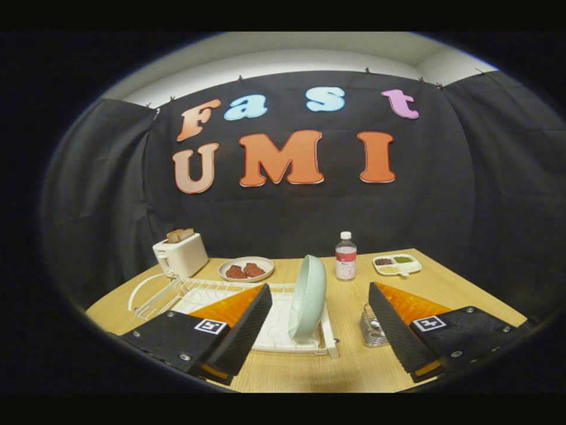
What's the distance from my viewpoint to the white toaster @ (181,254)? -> 0.588 m.
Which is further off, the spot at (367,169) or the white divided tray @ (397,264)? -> The spot at (367,169).
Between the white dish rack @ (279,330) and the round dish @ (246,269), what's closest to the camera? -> The white dish rack.
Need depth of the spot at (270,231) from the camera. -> 0.786 m.
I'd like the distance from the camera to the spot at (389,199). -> 0.694 m.
